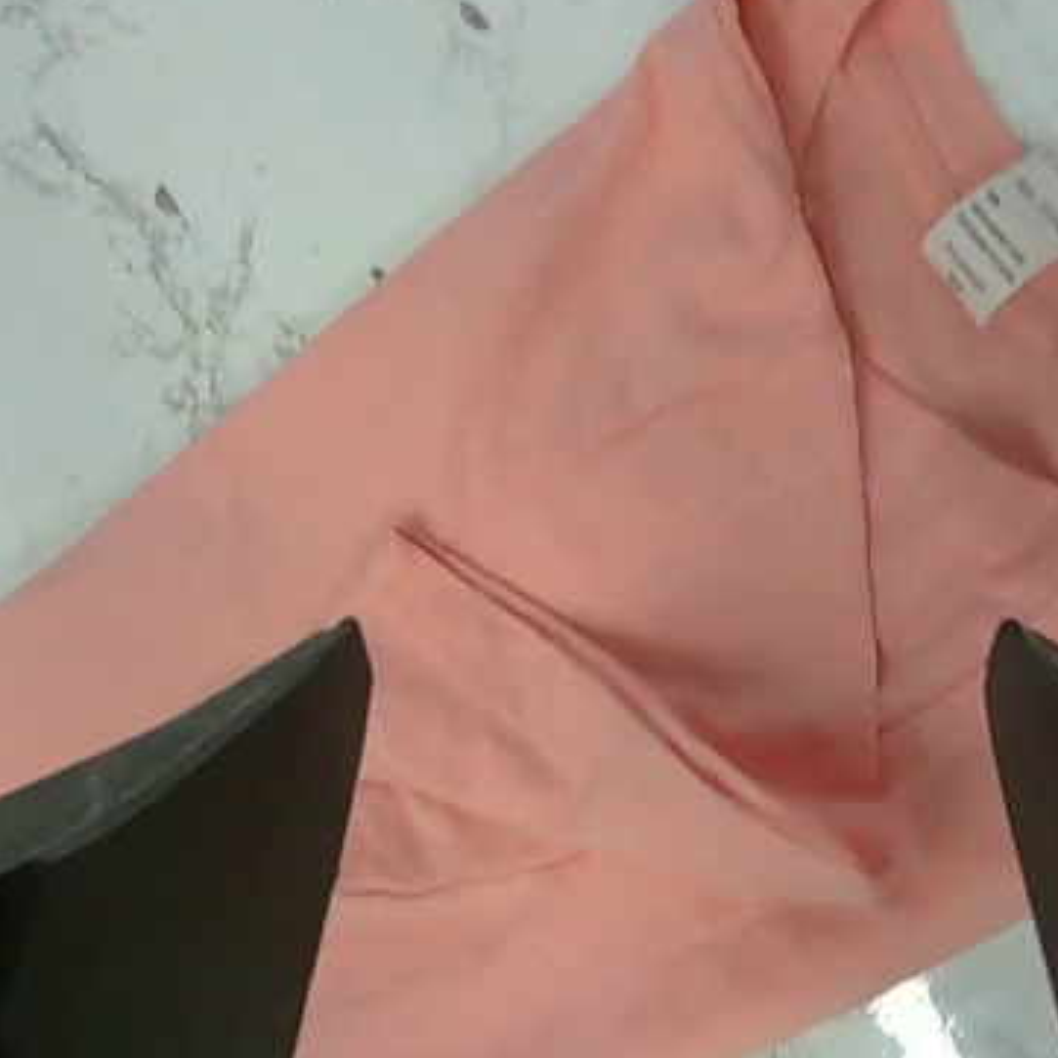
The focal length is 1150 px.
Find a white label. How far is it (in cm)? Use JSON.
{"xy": [1024, 218], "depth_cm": 26.5}
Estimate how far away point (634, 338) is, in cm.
30.8
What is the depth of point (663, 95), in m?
0.304
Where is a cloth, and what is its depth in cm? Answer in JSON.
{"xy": [678, 496], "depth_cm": 30.3}
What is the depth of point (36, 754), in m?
0.400
